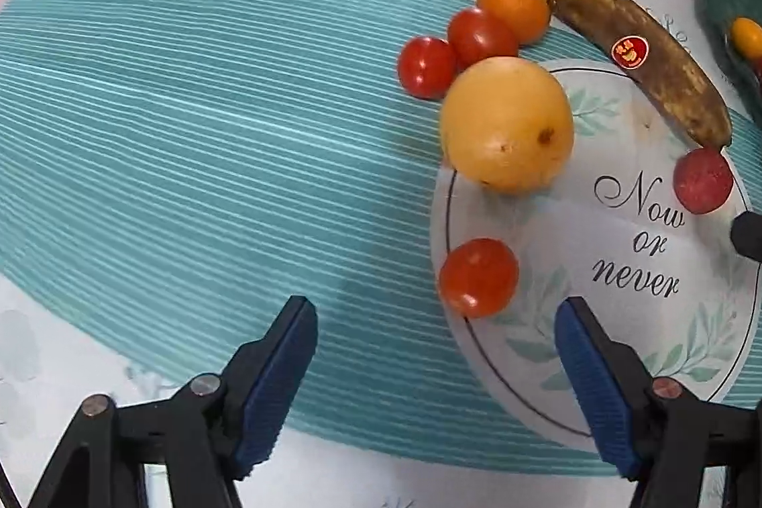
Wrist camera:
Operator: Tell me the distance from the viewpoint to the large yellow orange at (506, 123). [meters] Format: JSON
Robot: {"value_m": 0.138}
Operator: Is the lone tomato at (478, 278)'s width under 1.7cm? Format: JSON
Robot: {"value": false}
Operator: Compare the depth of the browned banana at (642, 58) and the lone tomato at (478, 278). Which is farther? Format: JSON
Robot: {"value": "browned banana"}
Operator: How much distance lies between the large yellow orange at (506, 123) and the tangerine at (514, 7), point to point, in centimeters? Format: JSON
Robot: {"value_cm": 8.5}
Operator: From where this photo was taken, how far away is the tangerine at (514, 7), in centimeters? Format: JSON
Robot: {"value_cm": 18.5}
